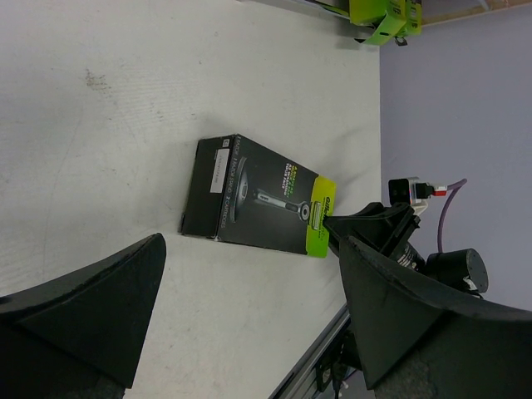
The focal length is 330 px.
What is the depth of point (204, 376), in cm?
36.7
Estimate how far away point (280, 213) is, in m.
0.35
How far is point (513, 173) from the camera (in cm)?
65.6
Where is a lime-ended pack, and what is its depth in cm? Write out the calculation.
Location: (252, 197)
Opposite edges: (252, 245), (268, 149)
Apparent size = √((268 − 252)² + (245 − 149)²) = 97 px
Physical size ≈ 9.5 cm
Distance from the camera = focal length × physical size ÷ apparent size = 330 × 9.5 ÷ 97 = 32.3 cm
